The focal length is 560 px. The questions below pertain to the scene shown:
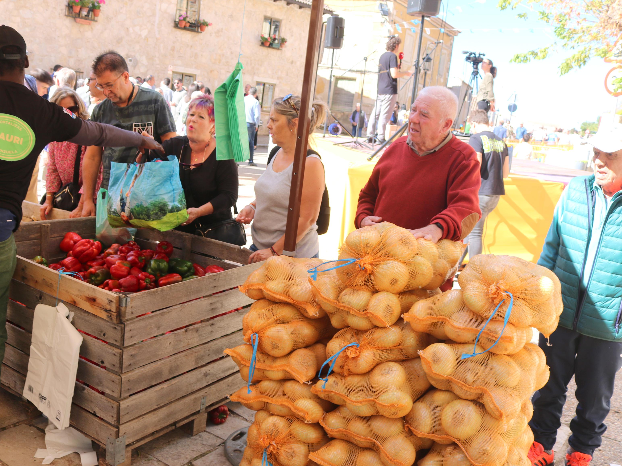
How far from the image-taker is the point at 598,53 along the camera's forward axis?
1395 centimetres

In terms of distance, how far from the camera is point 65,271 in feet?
9.87

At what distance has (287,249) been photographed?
2977 millimetres

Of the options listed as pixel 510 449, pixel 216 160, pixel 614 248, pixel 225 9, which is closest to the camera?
pixel 510 449

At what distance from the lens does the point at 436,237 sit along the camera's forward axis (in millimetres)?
2467

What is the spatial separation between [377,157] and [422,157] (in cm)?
514

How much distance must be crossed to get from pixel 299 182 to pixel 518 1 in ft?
47.7

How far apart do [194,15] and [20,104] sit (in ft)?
67.8

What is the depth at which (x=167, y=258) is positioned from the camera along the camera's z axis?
11.2 ft

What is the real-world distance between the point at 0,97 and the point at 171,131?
1.48 meters

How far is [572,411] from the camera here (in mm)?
3846

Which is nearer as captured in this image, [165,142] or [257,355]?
[257,355]

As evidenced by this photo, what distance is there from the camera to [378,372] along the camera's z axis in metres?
2.14

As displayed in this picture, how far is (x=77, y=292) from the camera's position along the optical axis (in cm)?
254

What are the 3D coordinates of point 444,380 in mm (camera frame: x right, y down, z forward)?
(486, 538, 2102)

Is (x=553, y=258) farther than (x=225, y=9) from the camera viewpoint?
No

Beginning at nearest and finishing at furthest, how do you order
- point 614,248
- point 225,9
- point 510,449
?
point 510,449 → point 614,248 → point 225,9

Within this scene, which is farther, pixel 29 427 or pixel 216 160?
pixel 216 160

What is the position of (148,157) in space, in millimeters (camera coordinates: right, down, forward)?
(-1030, -481, 3514)

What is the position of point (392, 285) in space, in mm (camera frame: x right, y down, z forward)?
(308, 201, 2179)

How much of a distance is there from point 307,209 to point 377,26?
2876cm

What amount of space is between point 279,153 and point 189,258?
920mm

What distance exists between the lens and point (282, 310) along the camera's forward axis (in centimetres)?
246
